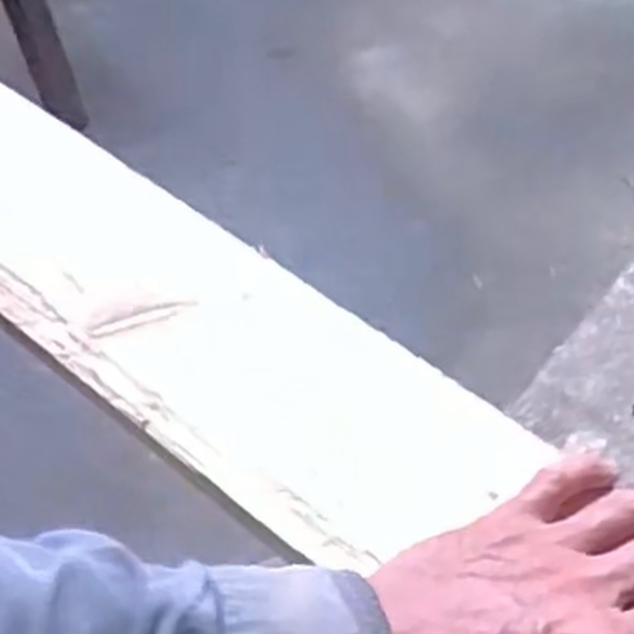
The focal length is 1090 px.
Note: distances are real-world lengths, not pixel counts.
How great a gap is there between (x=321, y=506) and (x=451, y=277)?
2.894 ft

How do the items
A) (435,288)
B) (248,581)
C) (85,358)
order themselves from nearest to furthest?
(248,581)
(85,358)
(435,288)

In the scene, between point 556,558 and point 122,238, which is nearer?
point 556,558

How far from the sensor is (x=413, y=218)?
4.515 ft

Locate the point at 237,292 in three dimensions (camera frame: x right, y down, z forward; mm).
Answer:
(-41, -12, 553)

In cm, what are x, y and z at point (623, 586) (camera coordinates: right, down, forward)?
(11.8, 10.4, 41.4)

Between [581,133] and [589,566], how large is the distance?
120.4cm

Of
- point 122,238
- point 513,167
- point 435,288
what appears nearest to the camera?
point 122,238

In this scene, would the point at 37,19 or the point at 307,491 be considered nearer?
the point at 307,491

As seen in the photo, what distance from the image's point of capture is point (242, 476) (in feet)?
1.562

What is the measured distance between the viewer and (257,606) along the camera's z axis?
1.195 feet

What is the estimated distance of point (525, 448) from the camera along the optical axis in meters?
0.490

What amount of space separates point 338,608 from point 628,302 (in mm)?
287

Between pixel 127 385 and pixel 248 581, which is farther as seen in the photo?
pixel 127 385

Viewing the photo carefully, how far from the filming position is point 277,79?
5.188 ft

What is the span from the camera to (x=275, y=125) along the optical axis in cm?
158.4

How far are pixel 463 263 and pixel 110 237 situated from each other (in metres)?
0.741

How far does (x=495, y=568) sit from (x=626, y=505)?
0.221ft

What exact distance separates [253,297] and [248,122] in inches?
44.25

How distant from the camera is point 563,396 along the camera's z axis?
0.550 m

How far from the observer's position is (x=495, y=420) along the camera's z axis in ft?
1.638

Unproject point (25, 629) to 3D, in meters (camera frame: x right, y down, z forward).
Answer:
(-0.088, 0.094, 0.319)

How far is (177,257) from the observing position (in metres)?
0.587
